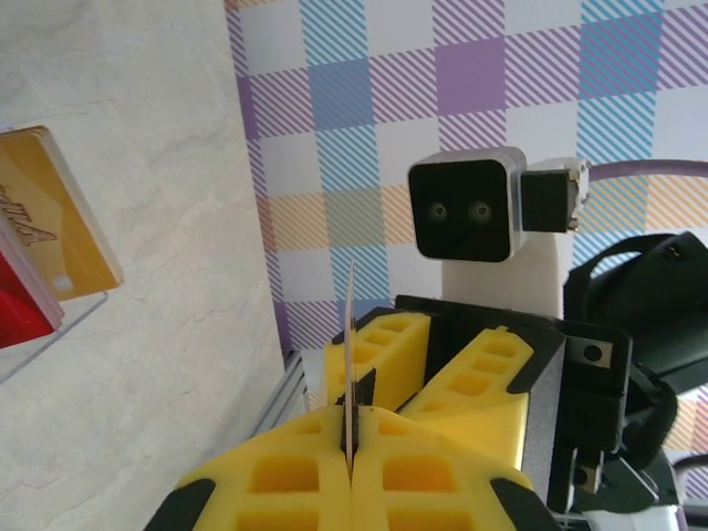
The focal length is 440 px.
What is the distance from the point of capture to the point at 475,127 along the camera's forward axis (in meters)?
0.591

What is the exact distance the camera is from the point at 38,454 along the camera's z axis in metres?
0.273

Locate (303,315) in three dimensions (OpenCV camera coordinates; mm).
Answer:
(-74, 82, 729)

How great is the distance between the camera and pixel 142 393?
36.6 cm

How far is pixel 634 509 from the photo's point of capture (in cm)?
23.6

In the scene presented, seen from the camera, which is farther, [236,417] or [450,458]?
[236,417]

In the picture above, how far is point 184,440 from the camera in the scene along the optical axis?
1.380ft

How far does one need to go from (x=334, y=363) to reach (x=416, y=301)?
0.205ft

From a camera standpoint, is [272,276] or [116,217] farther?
[272,276]

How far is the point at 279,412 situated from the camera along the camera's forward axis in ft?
2.125

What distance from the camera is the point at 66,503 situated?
29.1cm

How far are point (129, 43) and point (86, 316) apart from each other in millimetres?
234

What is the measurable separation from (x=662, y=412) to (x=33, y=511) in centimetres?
36.9

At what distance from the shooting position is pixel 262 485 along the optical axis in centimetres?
6.9

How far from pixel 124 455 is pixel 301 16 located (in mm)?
564

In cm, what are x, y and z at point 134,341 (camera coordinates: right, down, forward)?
(-17.7, 6.2, 35.9)

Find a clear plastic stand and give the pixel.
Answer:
[77,315]

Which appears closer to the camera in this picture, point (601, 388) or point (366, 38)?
point (601, 388)
